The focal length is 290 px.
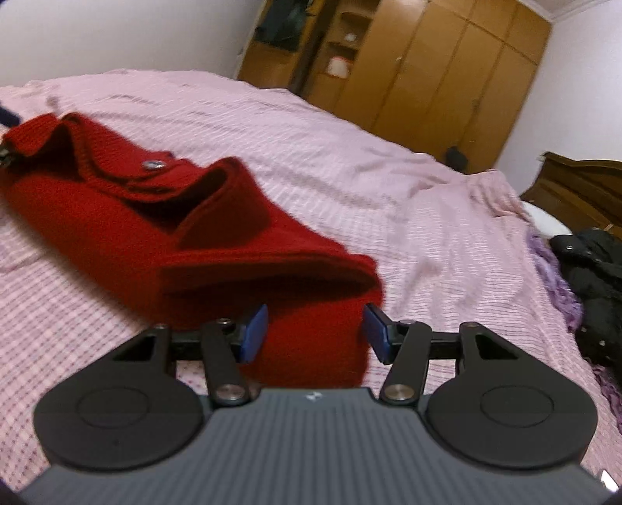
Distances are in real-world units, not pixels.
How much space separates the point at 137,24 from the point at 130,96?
74.42 inches

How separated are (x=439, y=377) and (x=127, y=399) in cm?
22.8

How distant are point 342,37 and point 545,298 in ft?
10.671

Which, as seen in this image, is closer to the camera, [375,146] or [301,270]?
[301,270]

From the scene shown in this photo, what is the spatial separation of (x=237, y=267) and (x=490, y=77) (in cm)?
289.2

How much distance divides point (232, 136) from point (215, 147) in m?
0.125

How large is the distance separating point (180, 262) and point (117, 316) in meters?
0.080

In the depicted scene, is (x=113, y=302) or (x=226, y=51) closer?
(x=113, y=302)

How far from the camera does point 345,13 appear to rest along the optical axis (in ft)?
7.964

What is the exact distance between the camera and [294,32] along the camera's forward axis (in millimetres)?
2467

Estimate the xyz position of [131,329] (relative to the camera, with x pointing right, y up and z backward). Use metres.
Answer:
(-0.112, -0.052, -0.145)

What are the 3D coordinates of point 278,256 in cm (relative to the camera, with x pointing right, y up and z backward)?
(-1.8, -0.6, -14.0)

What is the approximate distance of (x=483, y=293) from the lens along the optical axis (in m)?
0.367

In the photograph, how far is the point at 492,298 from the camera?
0.360 meters

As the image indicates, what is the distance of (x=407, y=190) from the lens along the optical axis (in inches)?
23.91

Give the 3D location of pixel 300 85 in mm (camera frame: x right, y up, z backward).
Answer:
(-171, 1808, -2964)

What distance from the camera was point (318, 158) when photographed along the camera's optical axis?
1.855 ft

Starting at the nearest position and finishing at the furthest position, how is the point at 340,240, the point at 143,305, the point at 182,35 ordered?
the point at 143,305 < the point at 340,240 < the point at 182,35

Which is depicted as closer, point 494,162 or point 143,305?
point 143,305

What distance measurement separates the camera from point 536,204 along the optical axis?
1.248 metres

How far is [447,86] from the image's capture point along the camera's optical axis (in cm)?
214.5

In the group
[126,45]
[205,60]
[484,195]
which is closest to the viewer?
[484,195]

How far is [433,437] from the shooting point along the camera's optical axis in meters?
0.043
